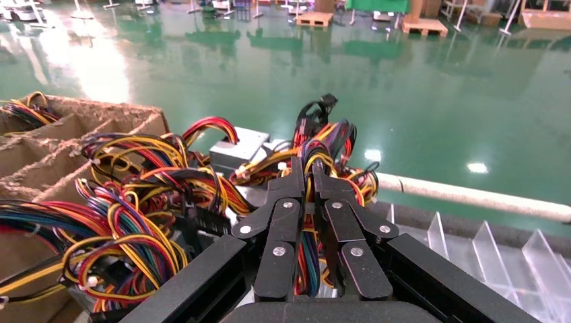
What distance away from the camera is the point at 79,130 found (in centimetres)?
49.9

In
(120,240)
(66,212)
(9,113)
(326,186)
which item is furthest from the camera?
(9,113)

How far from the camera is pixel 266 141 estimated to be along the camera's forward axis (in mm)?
468

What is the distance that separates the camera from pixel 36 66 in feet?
11.302

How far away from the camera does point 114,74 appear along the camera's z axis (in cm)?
334.8

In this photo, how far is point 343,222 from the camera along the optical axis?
0.106 metres

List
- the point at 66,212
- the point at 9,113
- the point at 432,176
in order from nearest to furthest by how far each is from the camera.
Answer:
the point at 66,212 → the point at 9,113 → the point at 432,176

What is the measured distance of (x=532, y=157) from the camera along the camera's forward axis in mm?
2289

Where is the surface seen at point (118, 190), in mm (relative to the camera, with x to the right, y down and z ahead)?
(-142, 22, 245)

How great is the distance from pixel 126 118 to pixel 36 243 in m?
0.246

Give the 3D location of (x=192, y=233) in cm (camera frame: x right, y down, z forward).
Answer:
(-10.3, 7.4, 31.7)

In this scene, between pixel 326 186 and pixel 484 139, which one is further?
pixel 484 139

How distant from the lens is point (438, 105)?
3001mm

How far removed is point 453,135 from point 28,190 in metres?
2.806

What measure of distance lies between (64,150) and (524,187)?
2.495m

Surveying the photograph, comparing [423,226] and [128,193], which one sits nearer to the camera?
[128,193]

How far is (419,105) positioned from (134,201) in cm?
314.6

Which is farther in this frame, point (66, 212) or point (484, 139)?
point (484, 139)

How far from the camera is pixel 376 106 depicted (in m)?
2.929

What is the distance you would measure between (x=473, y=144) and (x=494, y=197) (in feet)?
7.503

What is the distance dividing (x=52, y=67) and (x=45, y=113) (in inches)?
155.78

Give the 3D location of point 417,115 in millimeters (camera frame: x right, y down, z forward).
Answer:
(1238, -469, 2803)

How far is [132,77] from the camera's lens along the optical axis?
10.911 feet
